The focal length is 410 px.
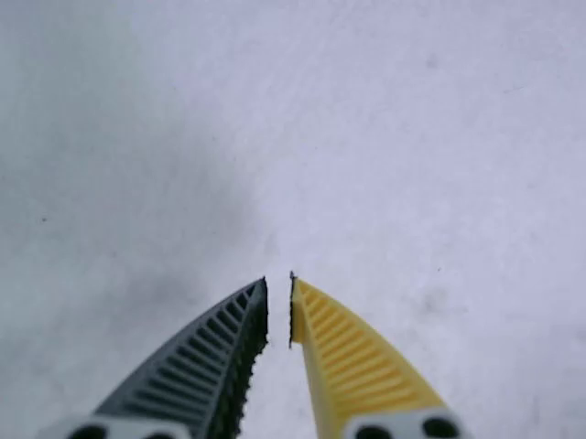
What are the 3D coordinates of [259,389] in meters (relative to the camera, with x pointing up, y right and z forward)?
(-0.060, -0.012, 0.148)

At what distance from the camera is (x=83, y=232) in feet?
0.46

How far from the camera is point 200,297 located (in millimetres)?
146

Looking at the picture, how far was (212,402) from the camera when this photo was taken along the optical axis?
80mm

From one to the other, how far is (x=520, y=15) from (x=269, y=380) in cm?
19.2

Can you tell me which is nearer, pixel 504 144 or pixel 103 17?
pixel 103 17

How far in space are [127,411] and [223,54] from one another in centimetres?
12.7

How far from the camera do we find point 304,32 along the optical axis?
0.541 feet

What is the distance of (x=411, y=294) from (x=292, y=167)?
6.8 centimetres

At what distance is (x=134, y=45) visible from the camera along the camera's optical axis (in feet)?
0.49

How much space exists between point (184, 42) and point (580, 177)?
0.18 m

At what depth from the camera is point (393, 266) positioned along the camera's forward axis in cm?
16.3

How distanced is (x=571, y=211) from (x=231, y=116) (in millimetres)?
153

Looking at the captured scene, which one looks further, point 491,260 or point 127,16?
point 491,260

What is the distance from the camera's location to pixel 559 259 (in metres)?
0.18

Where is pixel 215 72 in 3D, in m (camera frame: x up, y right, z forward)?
(0.055, -0.029, 0.156)

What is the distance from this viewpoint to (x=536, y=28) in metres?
0.19

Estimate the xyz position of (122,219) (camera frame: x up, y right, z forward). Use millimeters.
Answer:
(0, -59, 144)

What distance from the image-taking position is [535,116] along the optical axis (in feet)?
0.60

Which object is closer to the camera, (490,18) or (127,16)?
(127,16)

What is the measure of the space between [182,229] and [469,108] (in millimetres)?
129

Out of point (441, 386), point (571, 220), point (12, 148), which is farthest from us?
point (571, 220)

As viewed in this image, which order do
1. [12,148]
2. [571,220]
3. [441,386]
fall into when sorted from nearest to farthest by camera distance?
[12,148], [441,386], [571,220]
